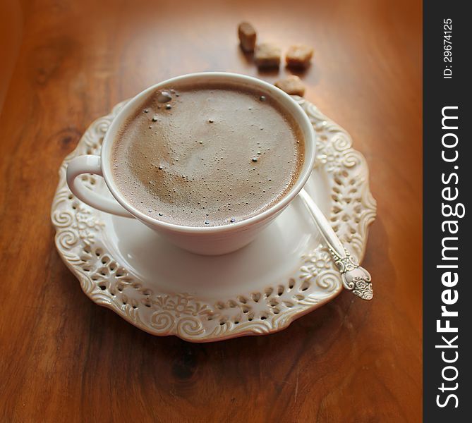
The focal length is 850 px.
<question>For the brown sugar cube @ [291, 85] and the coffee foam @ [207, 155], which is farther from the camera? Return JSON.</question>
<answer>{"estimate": "brown sugar cube"}</answer>
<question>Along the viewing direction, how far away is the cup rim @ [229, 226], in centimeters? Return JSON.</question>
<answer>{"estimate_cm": 36.3}</answer>
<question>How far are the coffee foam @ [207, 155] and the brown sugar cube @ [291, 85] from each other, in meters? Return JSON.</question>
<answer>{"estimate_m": 0.104}</answer>
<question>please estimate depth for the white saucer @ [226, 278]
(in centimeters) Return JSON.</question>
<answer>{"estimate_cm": 39.7}</answer>
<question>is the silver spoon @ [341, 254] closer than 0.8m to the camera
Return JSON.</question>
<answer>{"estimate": true}</answer>
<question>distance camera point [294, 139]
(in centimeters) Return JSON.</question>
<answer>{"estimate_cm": 40.0}</answer>
